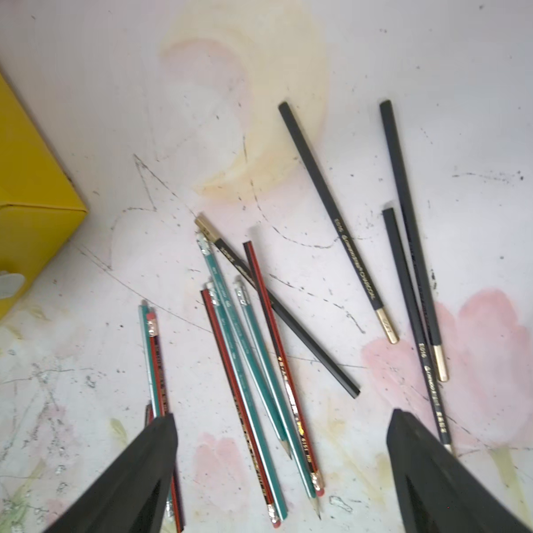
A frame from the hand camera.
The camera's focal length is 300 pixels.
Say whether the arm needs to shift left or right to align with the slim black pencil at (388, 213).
Right

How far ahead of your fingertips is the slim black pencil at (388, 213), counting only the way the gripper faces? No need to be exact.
Roughly 0.13 m

